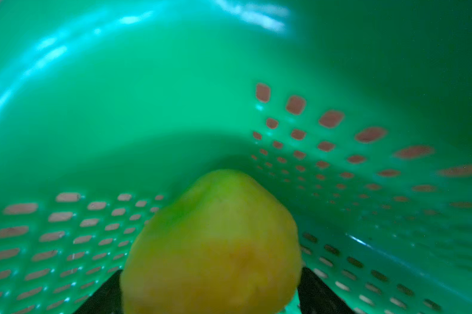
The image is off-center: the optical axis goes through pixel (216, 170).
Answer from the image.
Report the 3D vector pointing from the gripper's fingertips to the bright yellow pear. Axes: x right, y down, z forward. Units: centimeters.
(-0.2, -1.5, -2.6)
